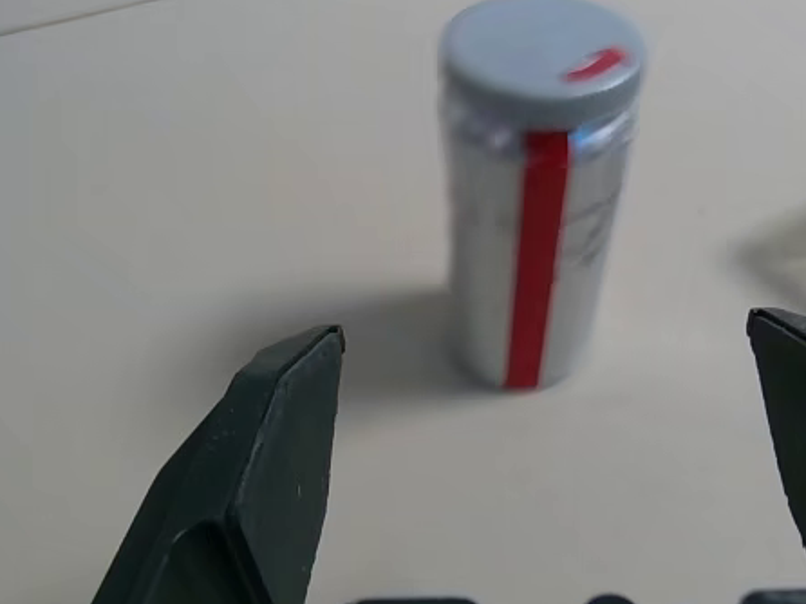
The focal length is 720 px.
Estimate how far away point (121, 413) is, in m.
0.219
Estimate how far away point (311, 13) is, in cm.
39.0
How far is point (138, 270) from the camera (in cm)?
25.8
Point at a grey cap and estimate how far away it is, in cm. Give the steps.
Position in the image: (544, 60)
Edges: (440, 61), (644, 61)
Size in the image = 644 - 440 = 204 px
Actual size ≈ 4.6 cm
Depth = focal length × actual size / size in the image = 720 × 4.6 / 204 = 16.2 cm
